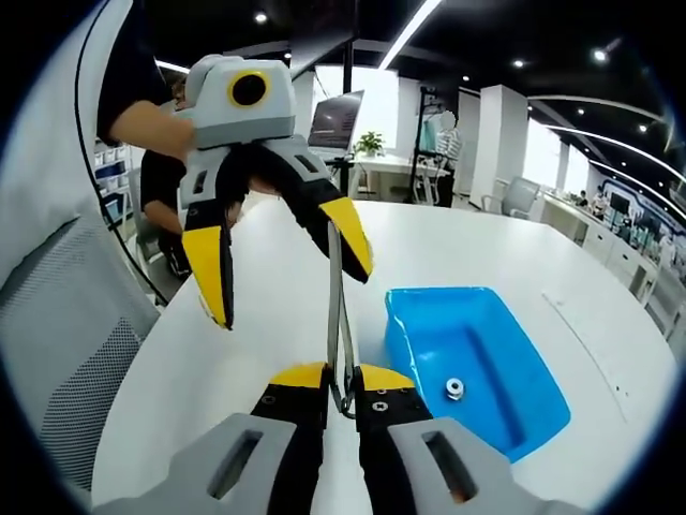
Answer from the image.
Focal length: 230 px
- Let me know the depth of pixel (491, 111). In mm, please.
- It's roughly 2751 mm from the lens.
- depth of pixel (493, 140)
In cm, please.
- It's 292.0 cm away.
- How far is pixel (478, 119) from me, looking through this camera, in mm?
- Close to 3414 mm.
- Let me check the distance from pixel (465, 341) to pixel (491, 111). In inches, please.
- ~179.7 in
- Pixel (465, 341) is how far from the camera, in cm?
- Roughly 20.3 cm.
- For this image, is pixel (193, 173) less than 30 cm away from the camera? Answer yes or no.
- yes
